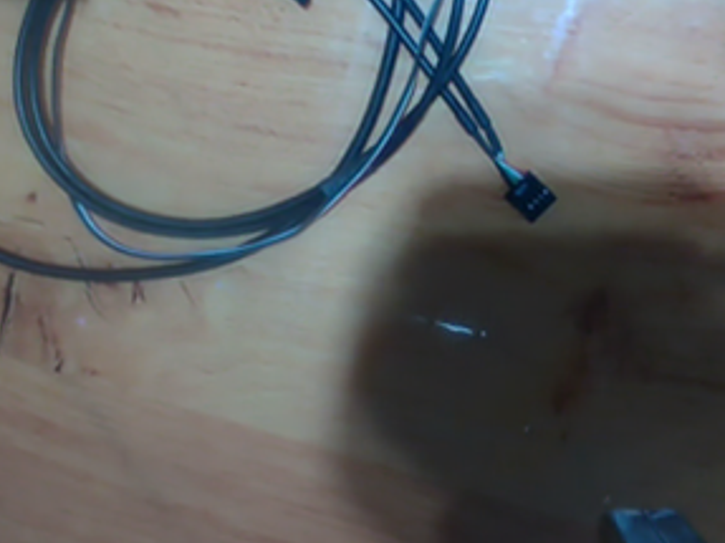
Need depth of the spot at (23, 23) from the camera. Tell me briefly.
Answer: The spot at (23, 23) sits about 16.5in away.
what depth is the spot at (488, 266) at
Tell me briefly.
Answer: Roughly 16.5in.
Guess how far the spot at (107, 102) is from the lens. Tell me briefly.
Answer: About 16.7in from the camera.
i need the depth for the spot at (397, 248)
Tell me briefly.
Answer: Around 16.7in.
